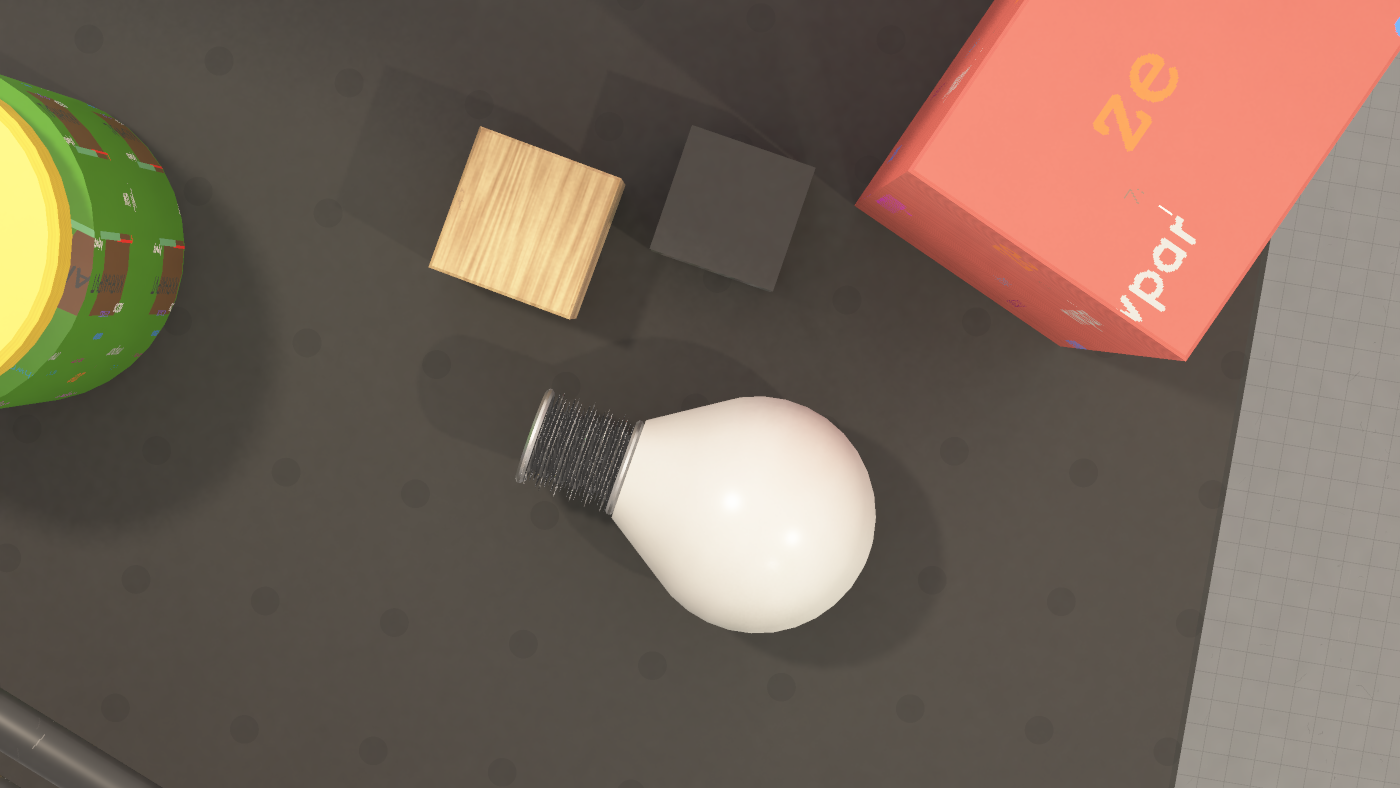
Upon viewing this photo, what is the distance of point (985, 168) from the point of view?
0.495 m

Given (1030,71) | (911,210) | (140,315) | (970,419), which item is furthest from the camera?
(970,419)

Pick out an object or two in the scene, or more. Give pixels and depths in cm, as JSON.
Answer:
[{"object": "bulb", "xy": [722, 502], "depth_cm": 61.6}]

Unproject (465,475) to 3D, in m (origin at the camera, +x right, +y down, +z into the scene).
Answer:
(-0.062, 0.021, 0.674)

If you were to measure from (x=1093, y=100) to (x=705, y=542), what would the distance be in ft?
0.563

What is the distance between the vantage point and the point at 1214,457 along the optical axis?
0.673 meters

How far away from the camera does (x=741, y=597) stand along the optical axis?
62.2cm

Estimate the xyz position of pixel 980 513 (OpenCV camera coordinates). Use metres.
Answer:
(0.074, 0.031, 0.674)

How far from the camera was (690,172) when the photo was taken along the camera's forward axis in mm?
638

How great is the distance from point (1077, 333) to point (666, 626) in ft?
0.475

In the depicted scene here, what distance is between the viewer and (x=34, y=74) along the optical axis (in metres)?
0.670

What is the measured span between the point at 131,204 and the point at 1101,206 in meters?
0.241

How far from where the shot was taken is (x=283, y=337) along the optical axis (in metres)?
0.672

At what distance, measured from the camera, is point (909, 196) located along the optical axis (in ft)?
1.785

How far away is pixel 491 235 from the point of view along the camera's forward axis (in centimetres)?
63.4

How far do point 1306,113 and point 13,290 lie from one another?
0.889ft

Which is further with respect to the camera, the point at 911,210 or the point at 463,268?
the point at 463,268
